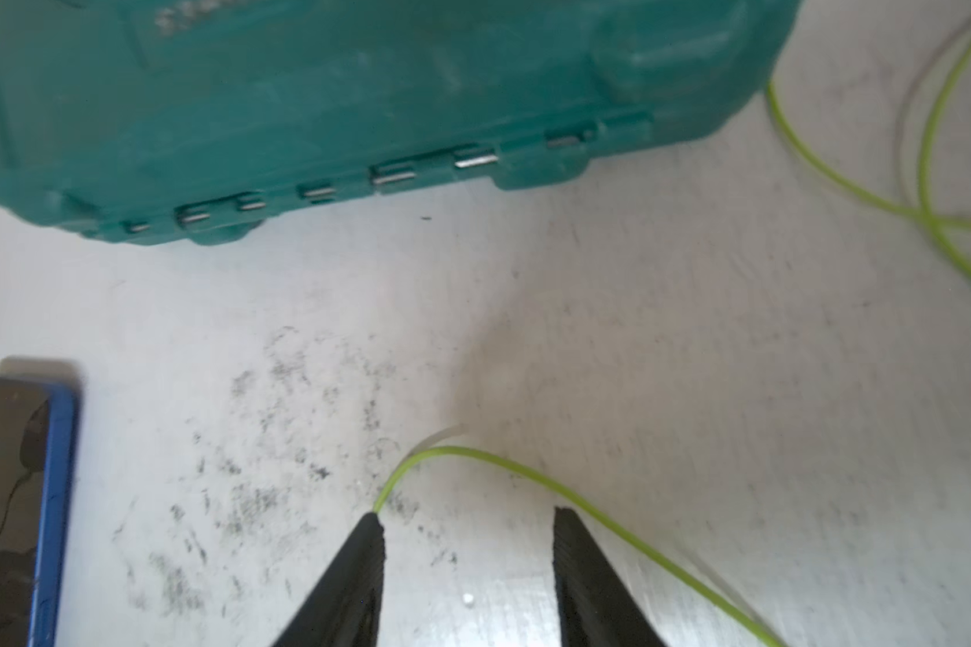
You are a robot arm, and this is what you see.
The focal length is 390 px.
The Euclidean distance from the gripper fingertips to the teal toolbox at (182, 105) is thirteen centimetres.
